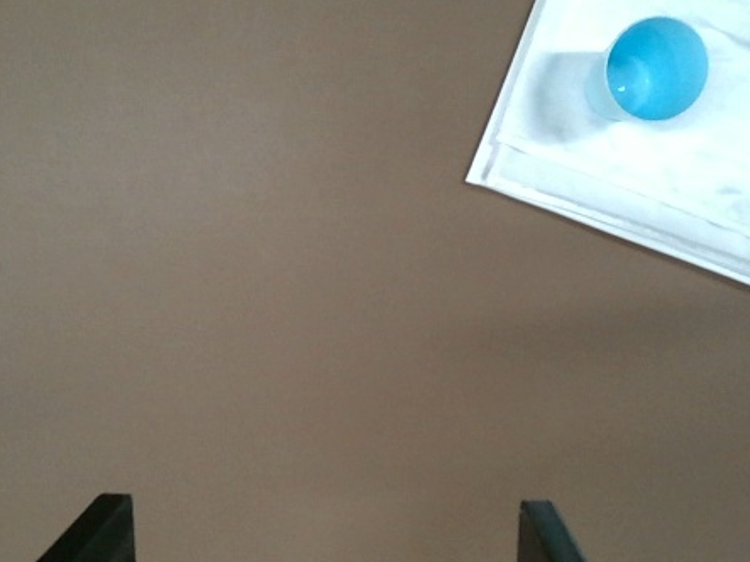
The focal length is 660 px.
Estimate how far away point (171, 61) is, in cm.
56.9
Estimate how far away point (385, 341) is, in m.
0.599
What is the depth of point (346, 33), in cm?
56.1
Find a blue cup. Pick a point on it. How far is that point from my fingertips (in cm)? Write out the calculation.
Where the fingertips would meet: pixel (328, 531), depth ≈ 16.4 cm
Blue cup: pixel (652, 73), depth ≈ 54.7 cm
Ahead = object depth - fingertip depth = 54.7 - 16.4 = 38.3 cm
Right of the fingertips ≈ 24.8 cm
Down from the fingertips ≈ -23.8 cm
Distance = √(ahead² + right² + down²) = √(38.3² + 24.8² + (-23.8)²) = 51.5 cm
